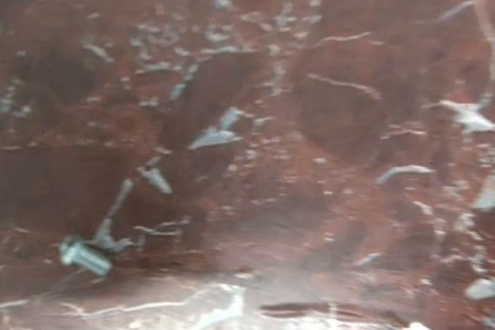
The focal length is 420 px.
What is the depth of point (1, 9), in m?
0.106
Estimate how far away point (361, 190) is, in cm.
12.9
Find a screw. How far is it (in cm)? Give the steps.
Position in the image: (77, 254)
Edge pixels: (59, 247), (111, 263)
Span in the image = √((111 − 59)² + (263 − 247)²) = 54 px
Actual span ≈ 1.6 cm
Depth = focal length × actual span ÷ span in the image = 420 × 1.6 ÷ 54 = 12.4 cm
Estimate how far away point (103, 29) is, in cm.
11.0
